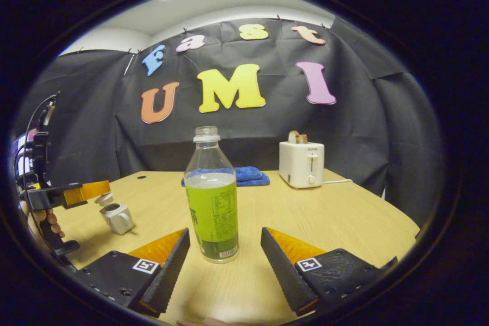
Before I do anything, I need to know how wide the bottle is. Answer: 0.056 m
